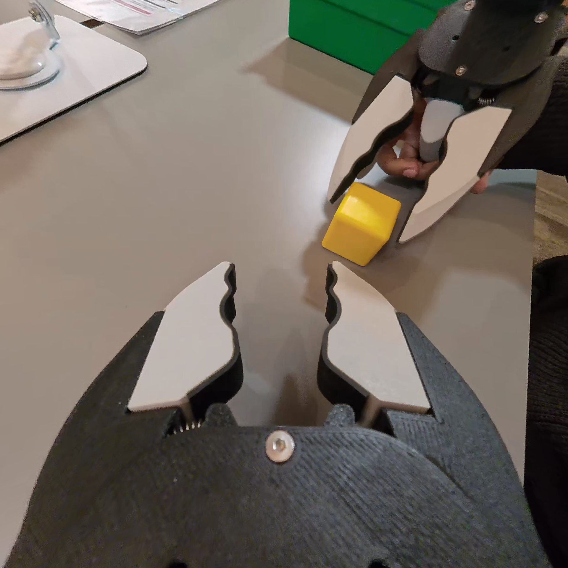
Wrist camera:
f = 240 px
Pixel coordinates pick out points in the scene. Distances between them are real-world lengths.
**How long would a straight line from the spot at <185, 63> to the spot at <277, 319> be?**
approx 35.0 cm

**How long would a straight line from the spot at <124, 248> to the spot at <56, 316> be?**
approx 6.1 cm

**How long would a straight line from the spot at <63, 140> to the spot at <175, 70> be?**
approx 16.3 cm

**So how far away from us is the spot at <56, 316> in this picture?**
The spot at <56, 316> sits about 15.5 cm away.

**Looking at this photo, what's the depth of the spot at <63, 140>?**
Looks like 22.1 cm.

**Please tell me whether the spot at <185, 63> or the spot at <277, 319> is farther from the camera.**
The spot at <185, 63> is further.

